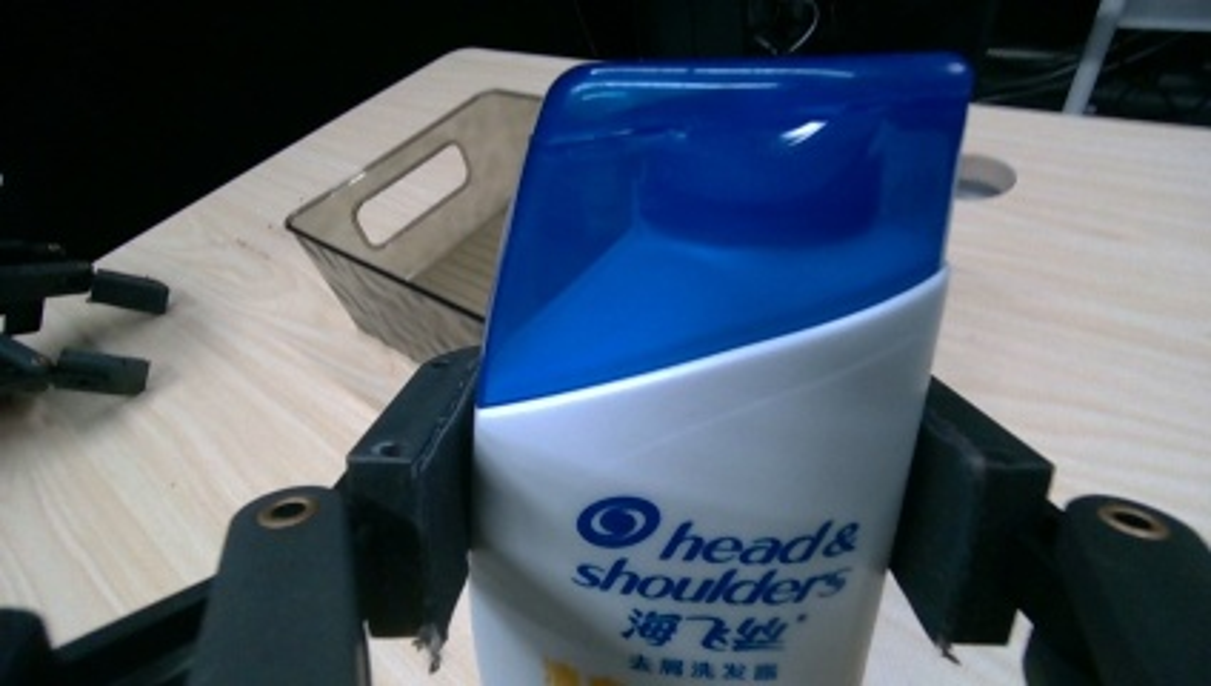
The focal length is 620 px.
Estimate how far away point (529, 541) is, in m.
0.08
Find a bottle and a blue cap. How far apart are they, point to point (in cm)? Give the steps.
Bottle: pixel (718, 312), depth ≈ 6.6 cm
Blue cap: pixel (738, 187), depth ≈ 6.3 cm
Offset in the image plane ≈ 1.3 cm
Depth offset = 6.6 − 6.3 = 0.3 cm
Straight-line distance = √(offset in the image plane² + depth offset²) = √(1.3² + 0.3²) = 1.3 cm
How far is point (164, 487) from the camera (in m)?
0.31
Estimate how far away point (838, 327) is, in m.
0.07
